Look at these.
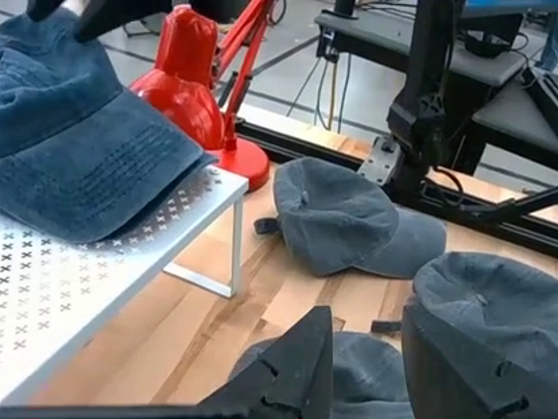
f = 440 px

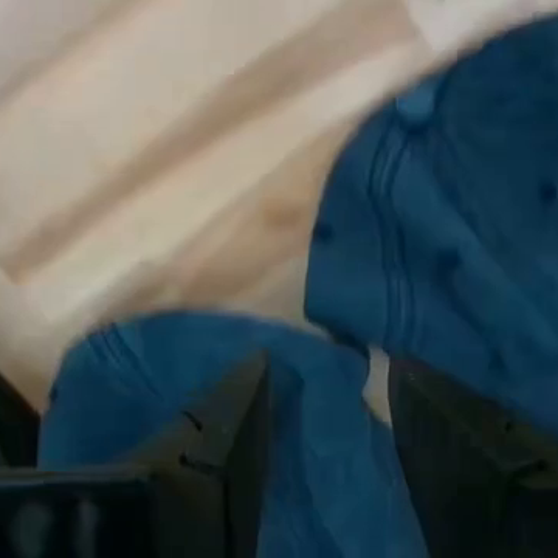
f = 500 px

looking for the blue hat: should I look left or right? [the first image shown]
left
